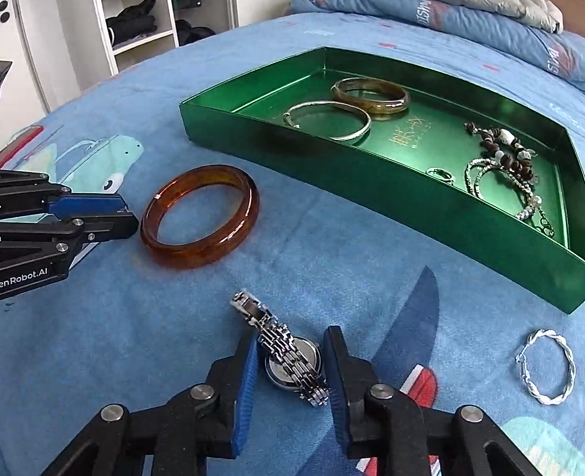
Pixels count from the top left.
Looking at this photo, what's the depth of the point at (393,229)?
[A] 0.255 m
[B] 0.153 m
B
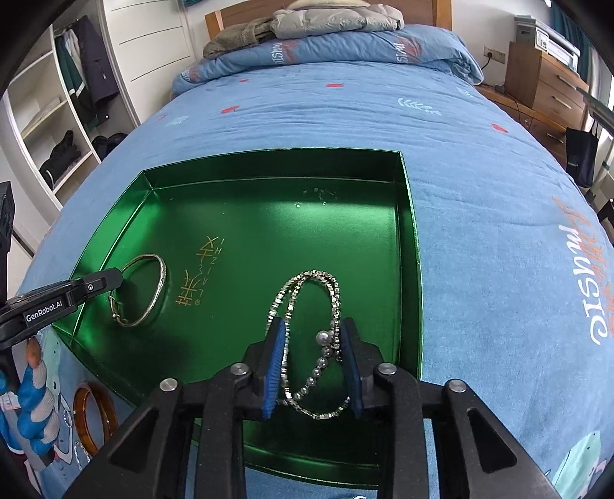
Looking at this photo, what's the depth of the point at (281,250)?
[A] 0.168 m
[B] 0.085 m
A
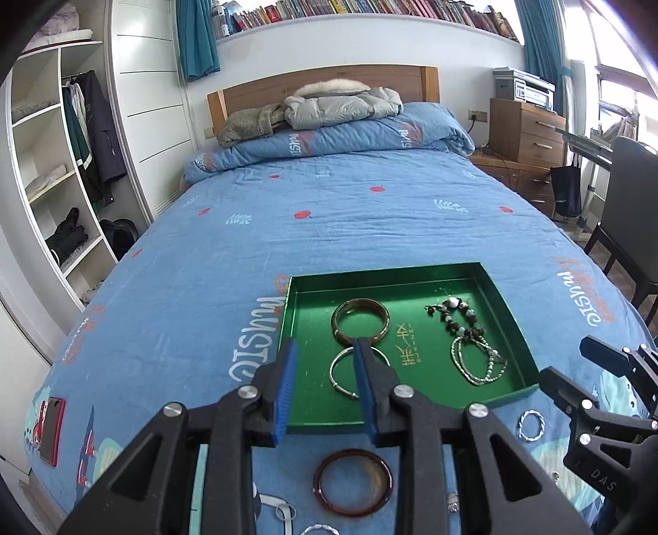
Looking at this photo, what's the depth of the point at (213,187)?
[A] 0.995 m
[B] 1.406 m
A
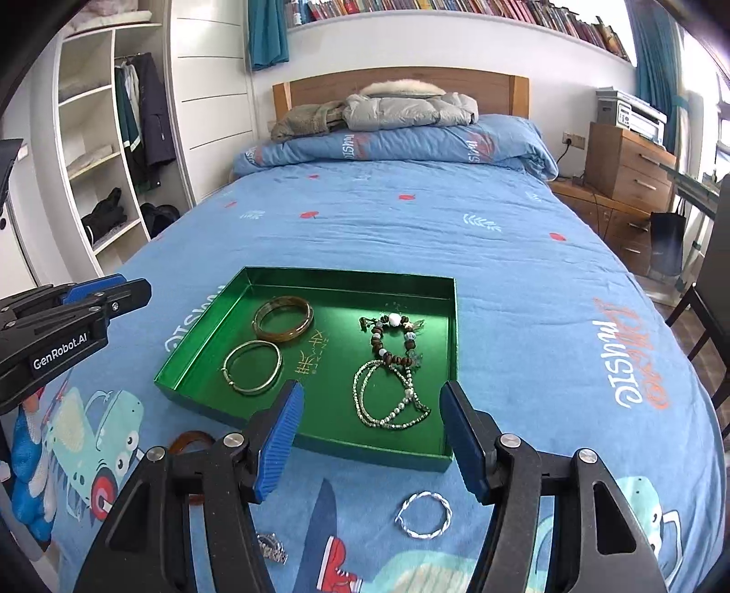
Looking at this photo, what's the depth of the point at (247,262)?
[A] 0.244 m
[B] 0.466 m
B
